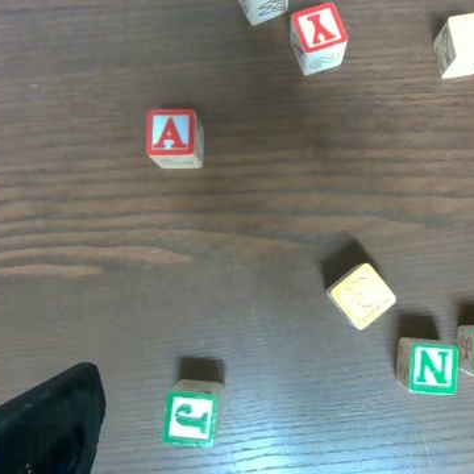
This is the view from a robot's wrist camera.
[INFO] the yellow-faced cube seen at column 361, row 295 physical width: 3.1 cm.
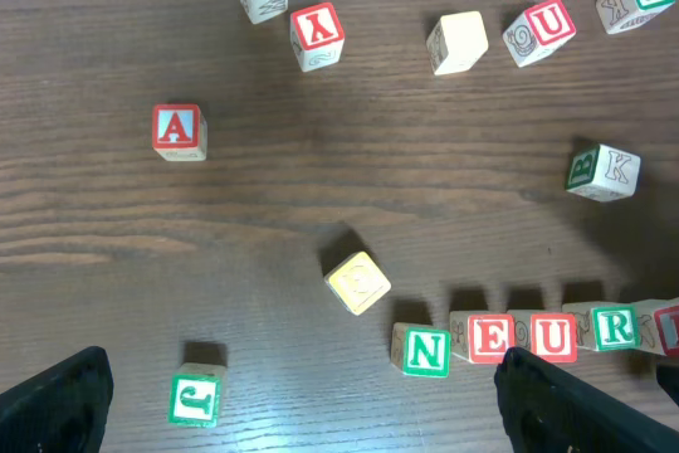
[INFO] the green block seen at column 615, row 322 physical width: 2.5 cm.
